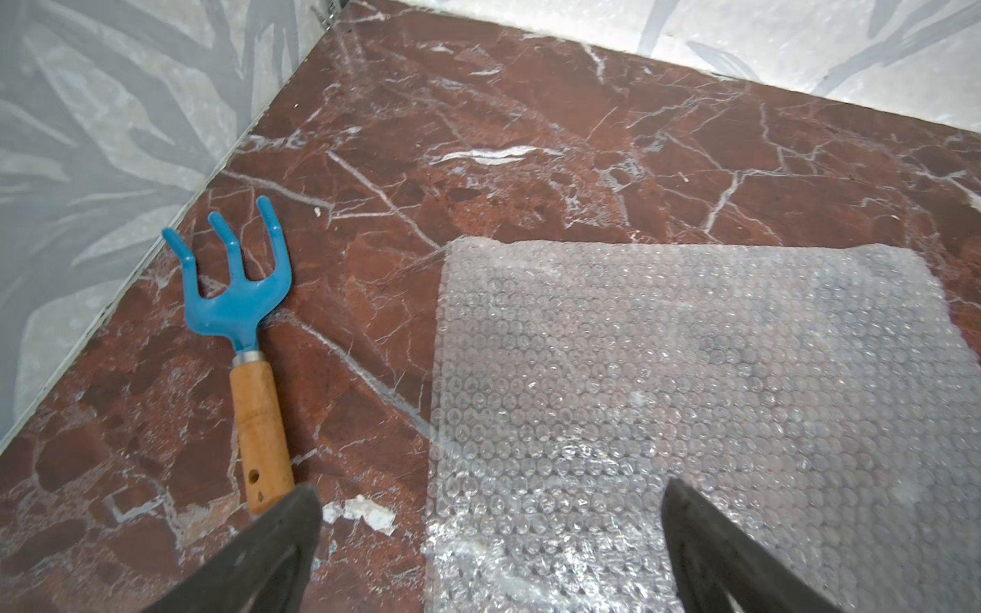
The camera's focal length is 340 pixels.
The gap between the jaw tips and the blue hand fork is about 0.227 m.
Straight-line range from the fingertips to the bubble wrap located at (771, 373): 0.252 m.
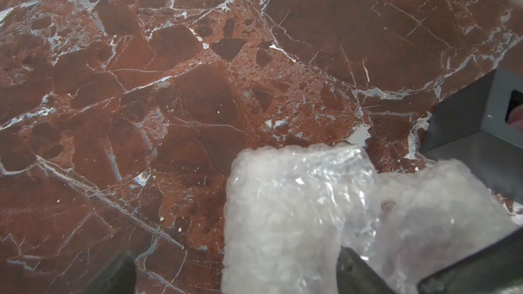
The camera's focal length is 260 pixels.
The gap between the jaw tips and the bubble wrap located at (293, 190) is about 0.034 m.
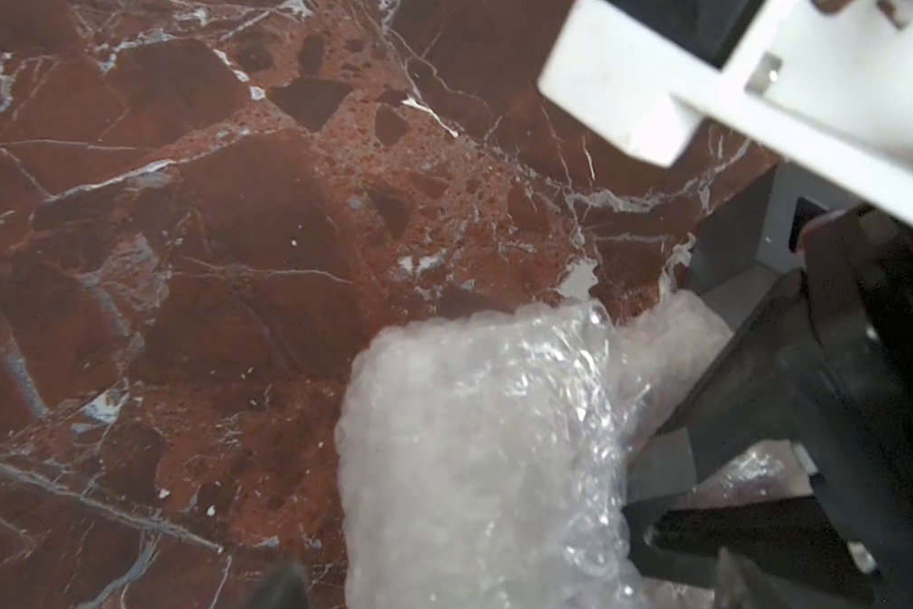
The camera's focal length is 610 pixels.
The gap between the jaw tips and the bubble wrap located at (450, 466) is about 0.036 m.
